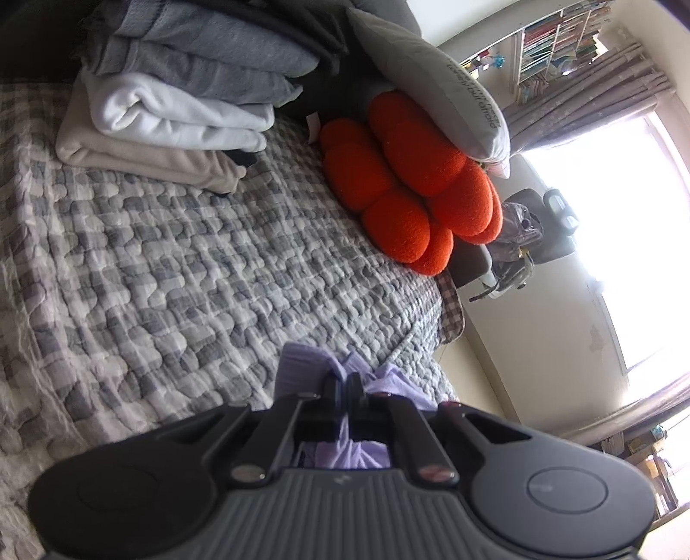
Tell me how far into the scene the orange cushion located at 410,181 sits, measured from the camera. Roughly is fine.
0.49 m

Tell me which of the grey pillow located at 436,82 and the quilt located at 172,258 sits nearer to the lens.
the quilt

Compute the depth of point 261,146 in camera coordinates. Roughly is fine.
0.27 m

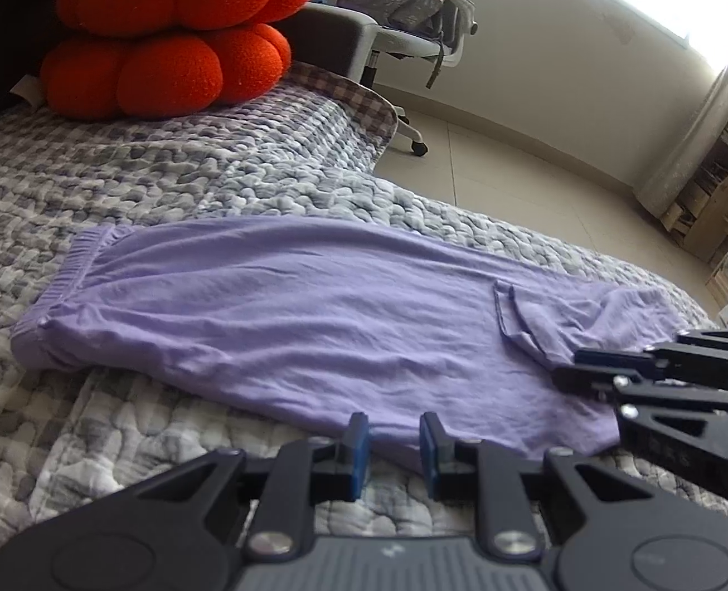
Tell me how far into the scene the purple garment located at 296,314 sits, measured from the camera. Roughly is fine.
0.21 m

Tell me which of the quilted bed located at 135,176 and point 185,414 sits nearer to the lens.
point 185,414

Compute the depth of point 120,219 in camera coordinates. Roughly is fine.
0.28 m

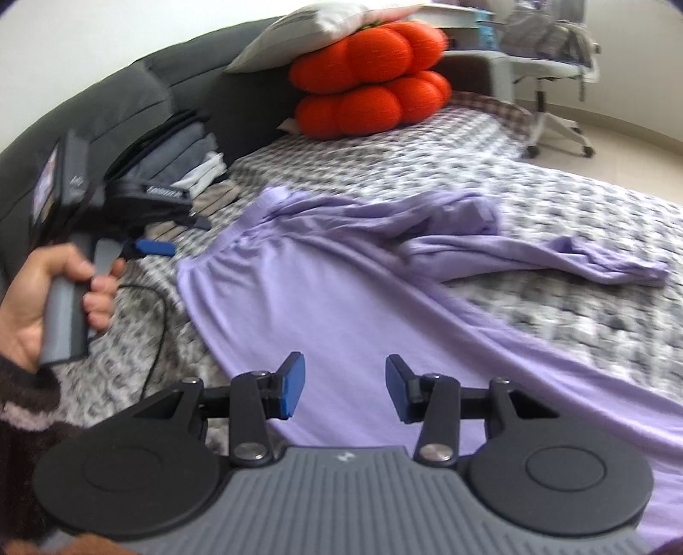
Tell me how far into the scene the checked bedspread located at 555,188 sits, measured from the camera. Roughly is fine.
0.30 m

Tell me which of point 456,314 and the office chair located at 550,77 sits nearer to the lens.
point 456,314

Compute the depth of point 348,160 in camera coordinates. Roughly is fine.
0.52 m

